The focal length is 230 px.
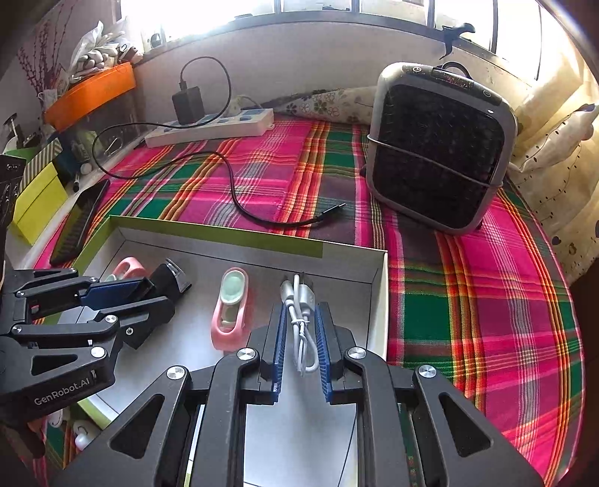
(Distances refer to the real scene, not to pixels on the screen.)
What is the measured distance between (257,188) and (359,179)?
0.11 metres

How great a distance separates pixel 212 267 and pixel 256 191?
97mm

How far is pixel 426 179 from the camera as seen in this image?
15.3 cm

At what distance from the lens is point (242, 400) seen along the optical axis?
0.06 m

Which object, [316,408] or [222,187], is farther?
[222,187]

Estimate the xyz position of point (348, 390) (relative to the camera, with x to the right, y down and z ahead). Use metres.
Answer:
(0.017, 0.047, 0.066)

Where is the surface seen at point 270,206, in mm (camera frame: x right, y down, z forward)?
(-25, -41, 208)

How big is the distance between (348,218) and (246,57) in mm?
394

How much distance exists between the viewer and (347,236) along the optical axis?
0.593 ft

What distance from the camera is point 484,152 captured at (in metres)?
0.11

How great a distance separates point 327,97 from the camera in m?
0.32

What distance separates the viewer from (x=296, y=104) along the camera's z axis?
35.4 cm

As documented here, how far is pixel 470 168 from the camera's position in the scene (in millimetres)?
124

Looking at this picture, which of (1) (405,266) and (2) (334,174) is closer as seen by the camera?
(1) (405,266)

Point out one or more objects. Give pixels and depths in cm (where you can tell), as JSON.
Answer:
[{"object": "black phone", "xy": [81, 221]}, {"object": "grey fan heater", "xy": [438, 150], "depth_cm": 13.3}, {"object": "coiled white USB cable", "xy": [300, 318]}, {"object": "white power strip", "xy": [213, 129], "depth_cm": 31.9}, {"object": "loose black cable", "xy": [235, 200]}]

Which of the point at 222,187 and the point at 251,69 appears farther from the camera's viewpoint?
the point at 251,69

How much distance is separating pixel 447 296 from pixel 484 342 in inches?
1.88

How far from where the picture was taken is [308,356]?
118 mm
